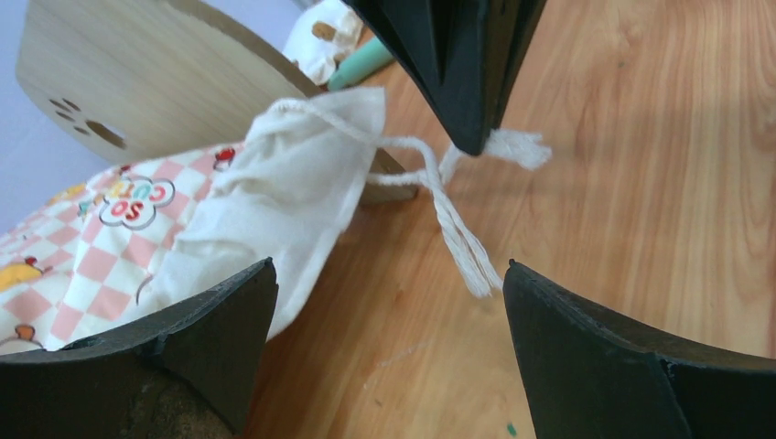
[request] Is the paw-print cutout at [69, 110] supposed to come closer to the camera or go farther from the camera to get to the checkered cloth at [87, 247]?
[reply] closer
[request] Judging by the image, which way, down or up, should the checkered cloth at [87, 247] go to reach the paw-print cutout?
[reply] up
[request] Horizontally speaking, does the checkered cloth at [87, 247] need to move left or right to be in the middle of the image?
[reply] right
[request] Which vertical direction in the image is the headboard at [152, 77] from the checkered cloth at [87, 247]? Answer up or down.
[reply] up
